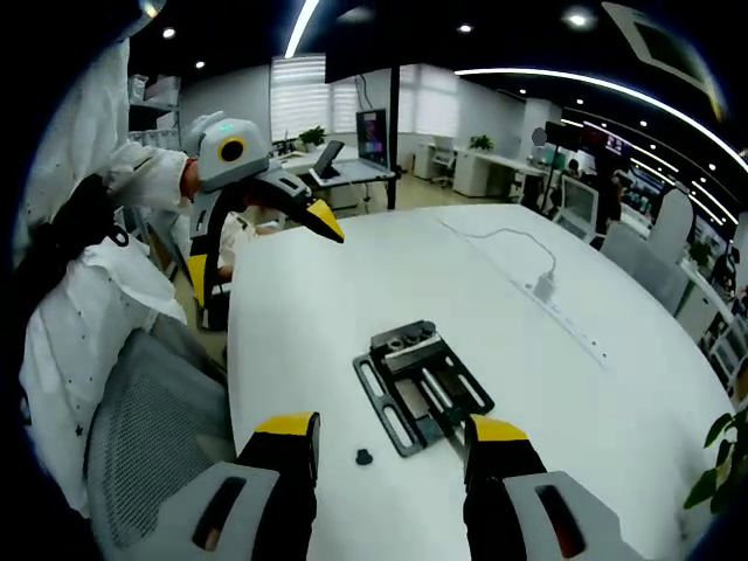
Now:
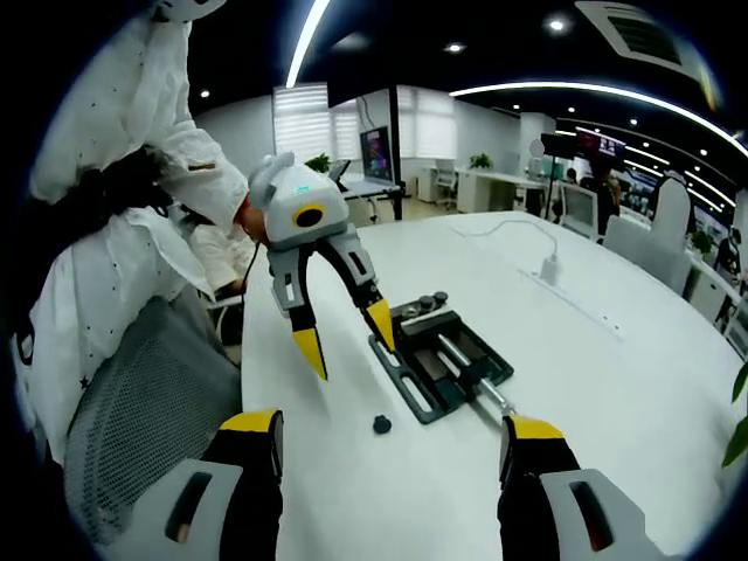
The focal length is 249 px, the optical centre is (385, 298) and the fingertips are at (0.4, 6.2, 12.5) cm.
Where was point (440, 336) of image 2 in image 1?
[424, 370]
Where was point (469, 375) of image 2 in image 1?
[450, 419]
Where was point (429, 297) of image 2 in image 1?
[415, 327]
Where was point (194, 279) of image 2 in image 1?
[163, 306]
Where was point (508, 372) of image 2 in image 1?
[489, 406]
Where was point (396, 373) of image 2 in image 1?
[380, 404]
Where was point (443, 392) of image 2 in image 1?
[423, 429]
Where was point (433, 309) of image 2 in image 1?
[419, 340]
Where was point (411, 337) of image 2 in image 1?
[395, 372]
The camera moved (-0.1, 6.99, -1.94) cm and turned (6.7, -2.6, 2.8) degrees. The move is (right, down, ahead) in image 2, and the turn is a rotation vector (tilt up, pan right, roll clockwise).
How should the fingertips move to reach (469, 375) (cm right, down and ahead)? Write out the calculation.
Match in image 1: (450, 419)
Lens distortion: too large to triangulate
Depth by eye ≈ 23.0 cm
Right of the camera ≈ 8.4 cm
Down from the camera ≈ 7.7 cm
From the fingertips = (right, down, depth) - fingertips = (8.4, 7.7, 23.0) - (0.4, 6.2, 12.5) = (8.0, 1.5, 10.5) cm
Is that point where the fingertips would close? no
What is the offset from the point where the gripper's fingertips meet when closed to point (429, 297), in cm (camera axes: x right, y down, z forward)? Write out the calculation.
Match in image 1: (415, 327)
Lens distortion: small
Without the rotation = (415, 327) rotated by (-6.7, 2.6, -2.8) degrees = (429, 356)
Shift in y = 356 - 297 = 59 px
Pixels from centre = 356 - 298 = 58 px
Depth = (focal length · move down - pixels from centre · move ahead) / shift = (249 · 6.99 - 58 · (-1.94)) / 59 = (1740.51 - (-112.52)) / 59 = 1853.03 / 59 = 31.4 cm
Right of the camera ≈ 5.7 cm
Down from the camera ≈ -0.1 cm
From the fingertips = (right, down, depth) - fingertips = (5.7, -0.1, 31.4) - (0.4, 6.2, 12.5) = (5.3, -6.3, 18.9) cm
Is that point where the fingertips would close? no
